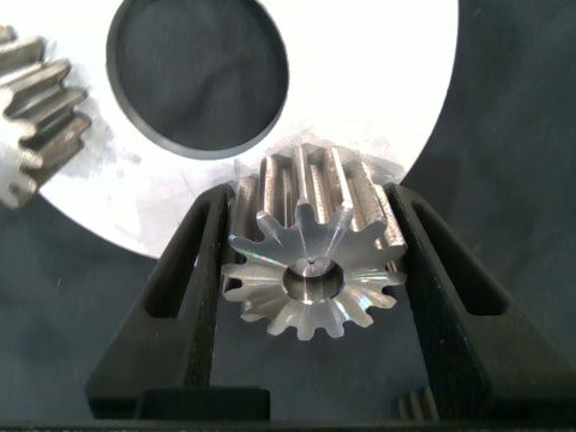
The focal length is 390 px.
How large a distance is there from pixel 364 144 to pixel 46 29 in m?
0.094

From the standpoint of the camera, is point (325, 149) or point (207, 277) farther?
point (325, 149)

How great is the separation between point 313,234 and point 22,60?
8.6 cm

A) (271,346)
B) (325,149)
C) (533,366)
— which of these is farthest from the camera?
(271,346)

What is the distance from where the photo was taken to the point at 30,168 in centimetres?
9.5

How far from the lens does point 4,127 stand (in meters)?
0.086

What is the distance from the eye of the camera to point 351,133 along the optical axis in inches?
4.57

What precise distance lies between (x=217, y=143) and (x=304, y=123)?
30 millimetres

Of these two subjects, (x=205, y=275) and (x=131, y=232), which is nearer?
(x=205, y=275)

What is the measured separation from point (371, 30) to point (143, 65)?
65 mm

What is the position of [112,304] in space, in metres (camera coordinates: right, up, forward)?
(-0.077, -0.039, 0.166)

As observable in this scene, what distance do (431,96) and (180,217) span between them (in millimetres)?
87

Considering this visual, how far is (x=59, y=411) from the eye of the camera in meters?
0.211

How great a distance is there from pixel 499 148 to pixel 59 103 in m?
0.132

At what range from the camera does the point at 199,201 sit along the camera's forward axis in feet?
0.368

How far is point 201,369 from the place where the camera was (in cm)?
7.6

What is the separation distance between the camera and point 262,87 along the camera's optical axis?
116 millimetres

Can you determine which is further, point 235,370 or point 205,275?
point 235,370

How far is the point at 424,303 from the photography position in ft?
0.302

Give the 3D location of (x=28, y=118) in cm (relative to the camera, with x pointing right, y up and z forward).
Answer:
(-6.2, 2.3, 8.9)

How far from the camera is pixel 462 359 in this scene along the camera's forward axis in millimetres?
73

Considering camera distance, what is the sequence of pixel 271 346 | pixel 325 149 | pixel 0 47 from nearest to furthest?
1. pixel 0 47
2. pixel 325 149
3. pixel 271 346

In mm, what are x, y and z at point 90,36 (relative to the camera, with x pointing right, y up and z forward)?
(-53, 49, 102)
